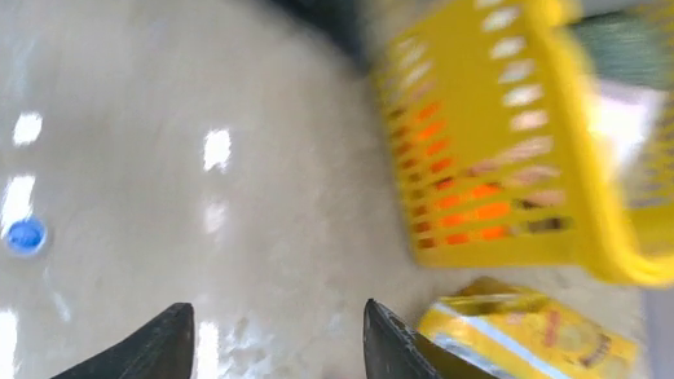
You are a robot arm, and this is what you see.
Along the image's vertical axis, the blue cap @ (25, 237) is displaced from the basket @ (505, 172) in this direction: down.
the way the blue cap @ (25, 237) has to move sideways to be horizontally centred in the shot: right.
If the robot picked up the basket @ (505, 172), it would carry it to the blue cap @ (25, 237) by moving it to the left in the frame.
